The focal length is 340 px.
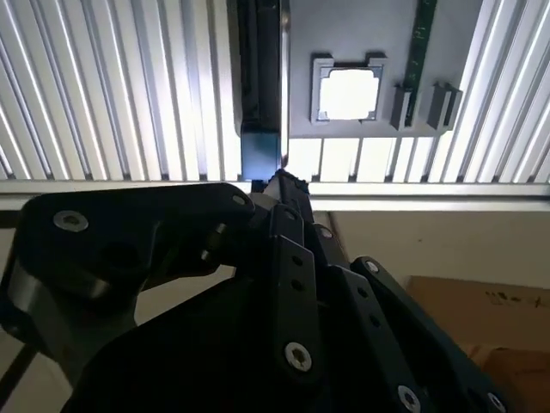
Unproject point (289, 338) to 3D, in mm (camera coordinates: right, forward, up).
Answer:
(3, 67, -26)

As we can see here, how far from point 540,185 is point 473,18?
210 millimetres

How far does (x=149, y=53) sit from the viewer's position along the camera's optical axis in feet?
0.991

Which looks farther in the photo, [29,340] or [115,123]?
[115,123]

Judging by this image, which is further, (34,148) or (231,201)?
(34,148)

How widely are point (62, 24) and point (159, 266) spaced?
29.8cm

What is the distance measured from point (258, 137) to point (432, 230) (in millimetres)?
1190

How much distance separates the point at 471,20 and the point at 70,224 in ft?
1.097

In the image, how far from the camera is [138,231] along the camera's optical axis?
0.080 meters

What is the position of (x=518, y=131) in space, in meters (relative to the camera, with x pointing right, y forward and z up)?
(0.248, 0.340, 0.074)

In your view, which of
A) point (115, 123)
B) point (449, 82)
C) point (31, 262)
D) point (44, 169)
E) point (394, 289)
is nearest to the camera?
point (31, 262)

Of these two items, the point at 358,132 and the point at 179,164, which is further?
the point at 179,164

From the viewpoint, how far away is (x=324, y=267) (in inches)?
4.17

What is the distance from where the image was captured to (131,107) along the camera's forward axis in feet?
1.083

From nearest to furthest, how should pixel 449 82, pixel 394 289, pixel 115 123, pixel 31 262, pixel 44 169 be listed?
pixel 31 262 < pixel 394 289 < pixel 449 82 < pixel 115 123 < pixel 44 169

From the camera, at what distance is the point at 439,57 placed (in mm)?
295

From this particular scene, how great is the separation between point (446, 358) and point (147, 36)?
0.319 metres

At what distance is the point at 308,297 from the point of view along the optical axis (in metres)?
0.082

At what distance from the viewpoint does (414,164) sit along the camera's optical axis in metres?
0.361

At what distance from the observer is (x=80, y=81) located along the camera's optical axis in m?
0.318

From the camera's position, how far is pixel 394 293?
0.344 feet

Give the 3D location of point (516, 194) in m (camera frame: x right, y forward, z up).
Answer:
(0.278, 0.384, 0.012)

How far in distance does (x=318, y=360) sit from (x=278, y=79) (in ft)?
0.431
